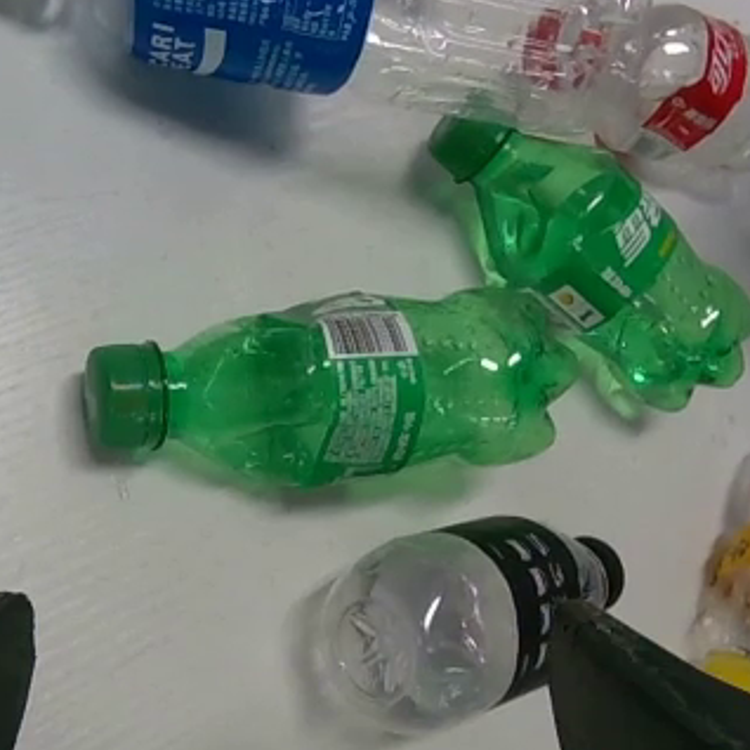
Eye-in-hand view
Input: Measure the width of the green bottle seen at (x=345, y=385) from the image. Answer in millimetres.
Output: 53 millimetres or so.
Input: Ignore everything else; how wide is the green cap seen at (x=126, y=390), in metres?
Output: About 0.024 metres, judging by the image.
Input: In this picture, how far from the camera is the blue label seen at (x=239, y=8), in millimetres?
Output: Roughly 266 millimetres from the viewpoint.
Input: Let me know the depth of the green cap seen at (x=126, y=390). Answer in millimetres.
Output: Roughly 260 millimetres from the viewpoint.
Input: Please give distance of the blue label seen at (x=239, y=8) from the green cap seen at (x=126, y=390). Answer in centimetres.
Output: ~11.6 centimetres
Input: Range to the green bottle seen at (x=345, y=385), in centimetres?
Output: About 26.8 centimetres from the camera.
